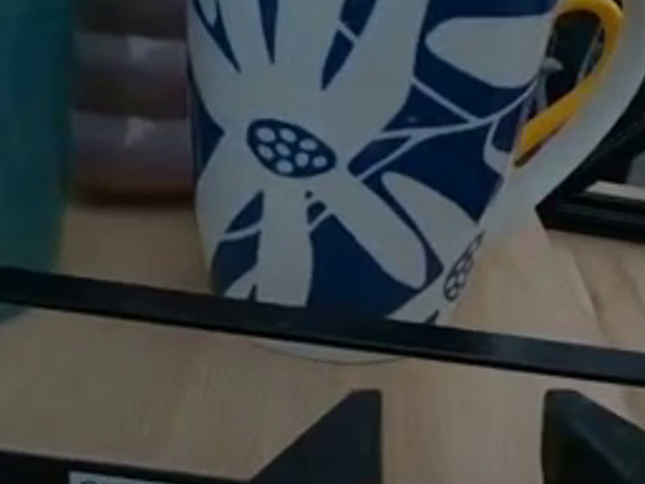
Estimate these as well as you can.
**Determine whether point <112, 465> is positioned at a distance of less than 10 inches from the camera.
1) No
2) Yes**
2

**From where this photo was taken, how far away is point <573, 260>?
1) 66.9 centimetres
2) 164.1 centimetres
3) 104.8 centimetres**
1

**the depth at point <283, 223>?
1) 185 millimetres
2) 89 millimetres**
1

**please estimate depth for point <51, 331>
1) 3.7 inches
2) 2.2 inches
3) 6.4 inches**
3

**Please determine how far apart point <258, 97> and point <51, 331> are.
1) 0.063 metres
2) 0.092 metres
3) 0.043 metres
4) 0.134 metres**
1

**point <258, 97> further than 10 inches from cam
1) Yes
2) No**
2

